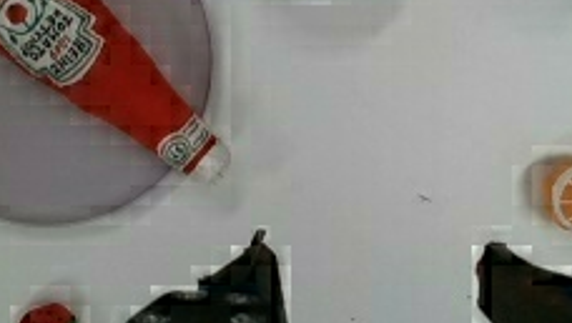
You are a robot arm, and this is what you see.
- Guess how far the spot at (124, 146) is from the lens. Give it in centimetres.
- About 56.5 centimetres.
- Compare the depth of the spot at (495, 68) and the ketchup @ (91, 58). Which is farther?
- The spot at (495, 68).
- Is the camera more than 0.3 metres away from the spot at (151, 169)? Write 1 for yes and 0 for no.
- 1
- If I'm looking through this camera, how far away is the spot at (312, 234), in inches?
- About 23.1 inches.
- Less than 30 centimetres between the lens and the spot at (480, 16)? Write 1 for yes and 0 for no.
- 0
